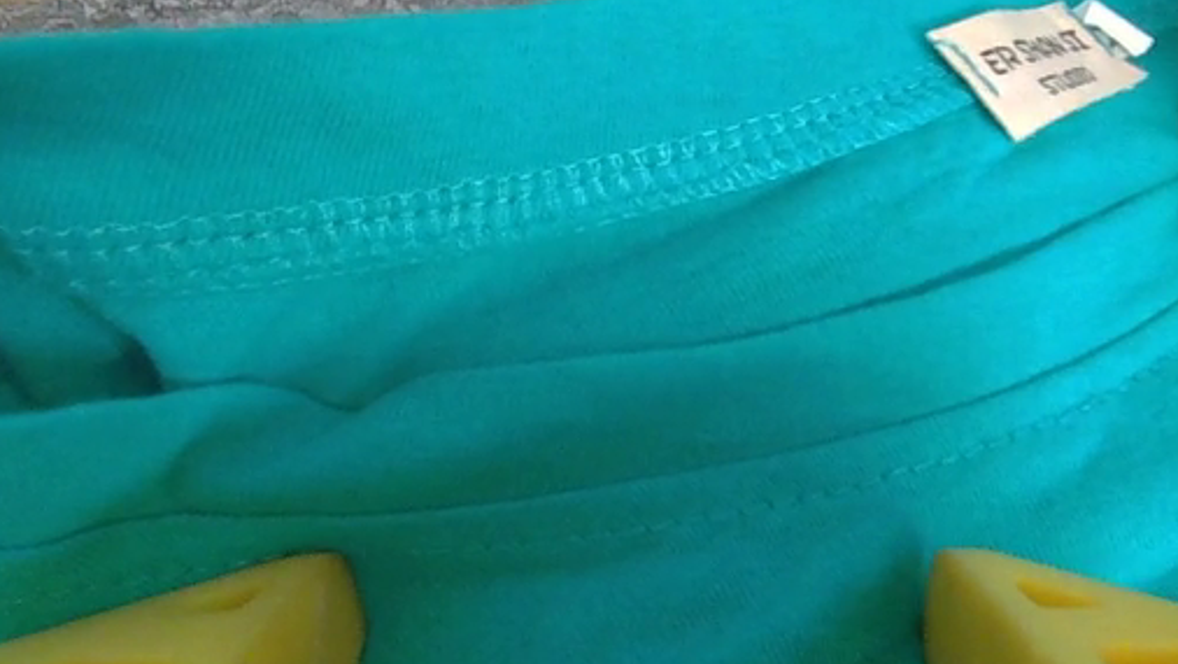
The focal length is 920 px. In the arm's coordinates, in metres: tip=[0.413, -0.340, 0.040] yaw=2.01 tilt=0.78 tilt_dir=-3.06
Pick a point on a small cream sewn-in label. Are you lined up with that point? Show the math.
Small cream sewn-in label: at (1032, 66)
Where the gripper would land if it went straight down: (631, 606)
Gap right in the picture ≈ 0.046 m
Gap up in the picture ≈ 0.061 m
Picture right, in the arm's axes = (cos(yaw), sin(yaw)) = (cos(2.01), sin(2.01)) = (-0.425, 0.905)
Picture up, in the arm's axes = (-sin(yaw), cos(yaw)) = (-0.905, -0.425)
Move = gap right × picture right + gap up × picture up = 0.046 × (-0.425, 0.905) + 0.061 × (-0.905, -0.425) = (-0.075, 0.016) m
Target = tip + move = (0.413, -0.340) + (-0.075, 0.016) = (0.338, -0.324) m
Length of the move = √((-0.075)² + 0.016²) = 0.077 m
Lined up (within 0.02 m)? 0.077 ≥ 0.02, so no
